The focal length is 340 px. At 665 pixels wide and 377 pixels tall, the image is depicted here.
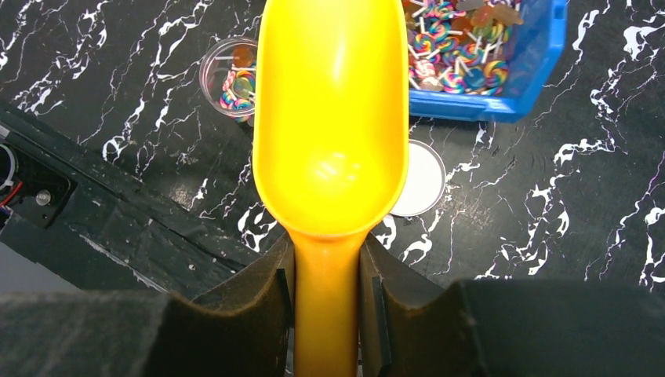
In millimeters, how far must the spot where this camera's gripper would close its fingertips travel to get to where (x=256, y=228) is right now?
264

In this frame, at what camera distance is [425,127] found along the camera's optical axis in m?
0.388

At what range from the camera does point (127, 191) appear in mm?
426

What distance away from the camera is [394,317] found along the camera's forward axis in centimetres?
6.4

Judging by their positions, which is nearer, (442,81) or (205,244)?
(442,81)

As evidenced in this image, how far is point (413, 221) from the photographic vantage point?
379mm

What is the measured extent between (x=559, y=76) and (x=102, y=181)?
1.852 feet

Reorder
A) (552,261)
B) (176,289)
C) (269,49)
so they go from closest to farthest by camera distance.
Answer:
(269,49) → (552,261) → (176,289)

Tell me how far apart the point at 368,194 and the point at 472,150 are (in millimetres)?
289

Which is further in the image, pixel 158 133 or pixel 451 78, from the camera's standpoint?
pixel 158 133

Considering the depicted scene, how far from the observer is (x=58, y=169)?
0.438m

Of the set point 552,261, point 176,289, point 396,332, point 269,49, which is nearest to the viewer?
point 396,332

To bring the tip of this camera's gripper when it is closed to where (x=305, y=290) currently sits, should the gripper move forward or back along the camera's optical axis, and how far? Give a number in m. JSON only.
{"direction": "back", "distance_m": 0.033}

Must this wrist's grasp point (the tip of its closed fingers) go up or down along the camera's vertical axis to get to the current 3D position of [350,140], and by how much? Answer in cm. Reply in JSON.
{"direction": "up", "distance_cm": 4.1}

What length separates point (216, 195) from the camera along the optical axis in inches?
16.02

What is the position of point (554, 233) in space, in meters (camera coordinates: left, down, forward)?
(-0.237, 0.045, 0.361)

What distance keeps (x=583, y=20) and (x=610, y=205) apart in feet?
0.687

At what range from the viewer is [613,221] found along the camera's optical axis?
35.6cm

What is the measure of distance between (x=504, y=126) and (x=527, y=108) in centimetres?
5.5

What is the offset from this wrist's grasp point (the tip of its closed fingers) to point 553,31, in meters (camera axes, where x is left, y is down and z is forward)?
(-0.181, -0.150, 0.124)

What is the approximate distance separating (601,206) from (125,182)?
55.3 cm

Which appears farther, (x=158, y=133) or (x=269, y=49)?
(x=158, y=133)

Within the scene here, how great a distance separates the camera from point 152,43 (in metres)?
0.437

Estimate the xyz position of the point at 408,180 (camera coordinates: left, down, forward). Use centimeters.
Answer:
(-8.4, -1.3, 38.0)

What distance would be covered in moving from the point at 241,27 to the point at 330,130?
35.2cm

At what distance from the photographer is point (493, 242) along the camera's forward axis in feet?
1.205

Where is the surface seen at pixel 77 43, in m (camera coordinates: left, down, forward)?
(0.342, -0.198, 0.450)
